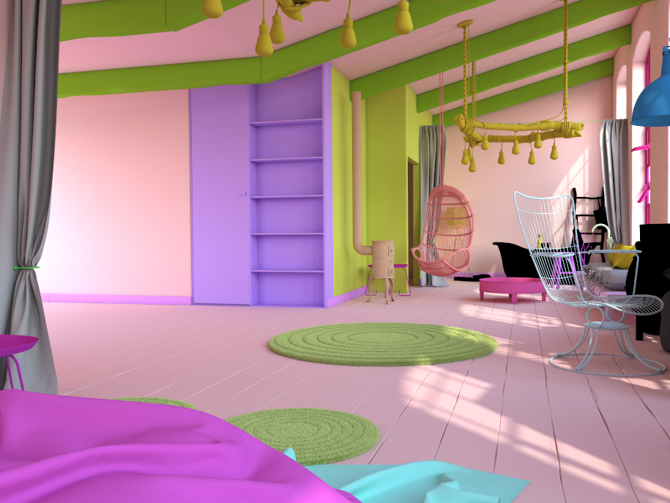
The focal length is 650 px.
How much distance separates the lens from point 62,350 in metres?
5.33

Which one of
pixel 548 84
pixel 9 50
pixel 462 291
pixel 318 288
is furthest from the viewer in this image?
pixel 548 84

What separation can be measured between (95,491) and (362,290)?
8407 millimetres

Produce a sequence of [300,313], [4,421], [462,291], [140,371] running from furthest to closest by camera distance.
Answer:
[462,291]
[300,313]
[140,371]
[4,421]

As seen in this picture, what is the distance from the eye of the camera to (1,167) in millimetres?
3699

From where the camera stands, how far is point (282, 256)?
843 centimetres

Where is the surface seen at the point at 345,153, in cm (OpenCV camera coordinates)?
(15, -135, 893)

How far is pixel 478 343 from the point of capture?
5153mm

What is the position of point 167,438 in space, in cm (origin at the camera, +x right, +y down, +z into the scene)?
(-45, 50, 176)

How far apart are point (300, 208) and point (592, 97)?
694cm

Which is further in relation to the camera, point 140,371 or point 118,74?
point 118,74

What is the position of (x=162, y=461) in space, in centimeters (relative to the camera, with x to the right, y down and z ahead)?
(-43, 52, 161)

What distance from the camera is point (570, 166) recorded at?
40.4 feet

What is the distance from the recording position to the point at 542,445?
9.35ft

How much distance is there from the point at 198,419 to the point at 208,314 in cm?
578

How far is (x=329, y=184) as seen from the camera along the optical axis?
819cm

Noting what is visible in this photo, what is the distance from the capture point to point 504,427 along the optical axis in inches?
122

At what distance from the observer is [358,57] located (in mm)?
8227

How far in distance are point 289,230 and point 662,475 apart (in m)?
6.28

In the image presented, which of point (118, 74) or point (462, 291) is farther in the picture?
point (462, 291)

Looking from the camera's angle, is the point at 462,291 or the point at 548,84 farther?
the point at 548,84

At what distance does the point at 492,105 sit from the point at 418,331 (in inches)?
312

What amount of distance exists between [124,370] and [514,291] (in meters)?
5.34
